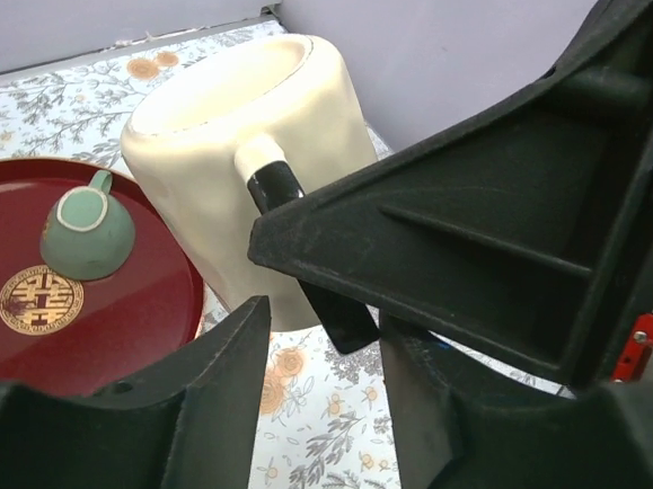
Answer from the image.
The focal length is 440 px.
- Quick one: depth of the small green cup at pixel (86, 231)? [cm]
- Close to 40.3 centimetres.
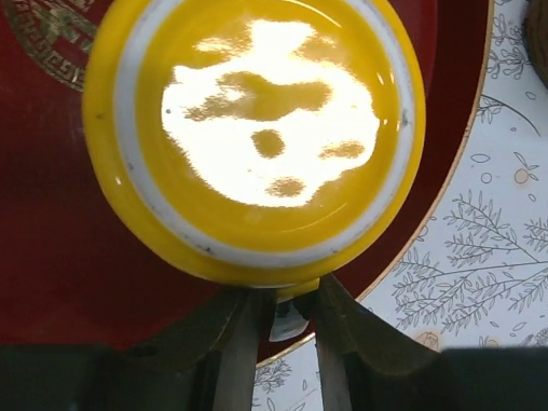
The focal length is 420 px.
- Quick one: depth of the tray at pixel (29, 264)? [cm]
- Close to 16.6 centimetres.
